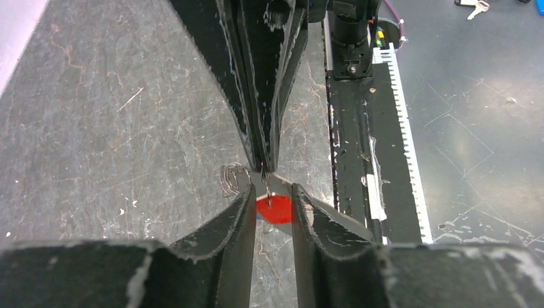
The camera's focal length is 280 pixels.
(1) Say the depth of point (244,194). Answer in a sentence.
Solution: From the lens, point (244,194) is about 0.127 m away.
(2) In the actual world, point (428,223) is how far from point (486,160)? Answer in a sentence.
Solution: Measured point to point, point (428,223) and point (486,160) are 0.140 m apart.
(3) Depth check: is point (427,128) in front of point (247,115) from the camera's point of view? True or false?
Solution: false
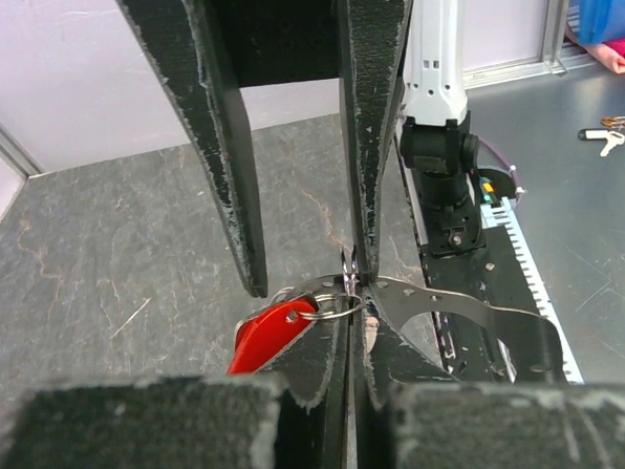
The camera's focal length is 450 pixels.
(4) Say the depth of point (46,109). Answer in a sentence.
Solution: From the lens, point (46,109) is about 0.865 m away.
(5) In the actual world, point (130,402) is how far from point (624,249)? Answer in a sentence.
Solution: Measured point to point, point (130,402) and point (624,249) are 0.600 m apart.
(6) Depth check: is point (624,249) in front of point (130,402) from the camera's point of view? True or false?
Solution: false
